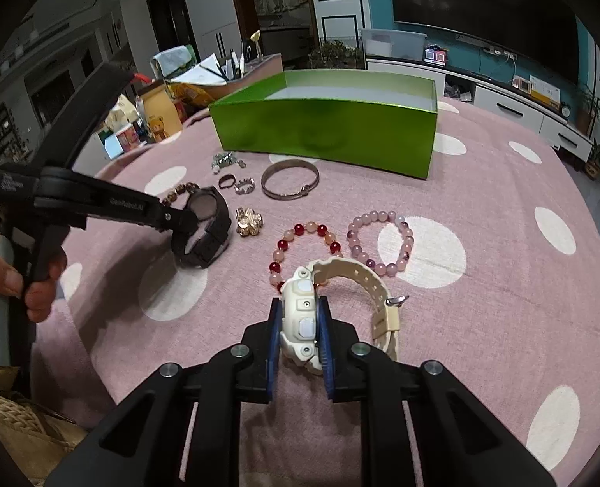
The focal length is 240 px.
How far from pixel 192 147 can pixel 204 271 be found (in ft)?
0.915

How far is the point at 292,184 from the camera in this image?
0.240 metres

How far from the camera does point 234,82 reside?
0.450m

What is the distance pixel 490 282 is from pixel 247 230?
19.9 cm

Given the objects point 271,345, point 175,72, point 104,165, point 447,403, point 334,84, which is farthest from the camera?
point 175,72

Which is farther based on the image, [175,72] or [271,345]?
[175,72]

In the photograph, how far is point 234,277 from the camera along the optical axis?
0.174 meters

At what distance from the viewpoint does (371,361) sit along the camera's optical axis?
0.068 m

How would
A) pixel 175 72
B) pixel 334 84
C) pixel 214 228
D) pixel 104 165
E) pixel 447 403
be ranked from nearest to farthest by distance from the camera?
pixel 447 403 < pixel 214 228 < pixel 334 84 < pixel 104 165 < pixel 175 72

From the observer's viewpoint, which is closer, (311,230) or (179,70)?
(311,230)

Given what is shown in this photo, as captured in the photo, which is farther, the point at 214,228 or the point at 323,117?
the point at 323,117

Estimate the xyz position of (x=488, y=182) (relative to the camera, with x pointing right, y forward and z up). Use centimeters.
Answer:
(21.6, 20.6, 7.0)

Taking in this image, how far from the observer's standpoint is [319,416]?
4.13 inches

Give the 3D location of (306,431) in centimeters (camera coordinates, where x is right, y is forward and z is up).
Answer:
(0.3, 9.9, -10.1)

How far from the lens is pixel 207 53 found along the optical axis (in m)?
2.165

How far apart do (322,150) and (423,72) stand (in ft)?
5.644

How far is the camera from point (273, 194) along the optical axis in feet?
0.735

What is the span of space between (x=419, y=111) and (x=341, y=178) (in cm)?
10.5

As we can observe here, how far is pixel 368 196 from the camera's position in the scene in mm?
213

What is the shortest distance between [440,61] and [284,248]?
6.398 feet

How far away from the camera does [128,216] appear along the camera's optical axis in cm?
11.8

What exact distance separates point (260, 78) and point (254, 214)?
494mm

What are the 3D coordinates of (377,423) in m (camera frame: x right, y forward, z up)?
(0.019, 0.044, -0.044)
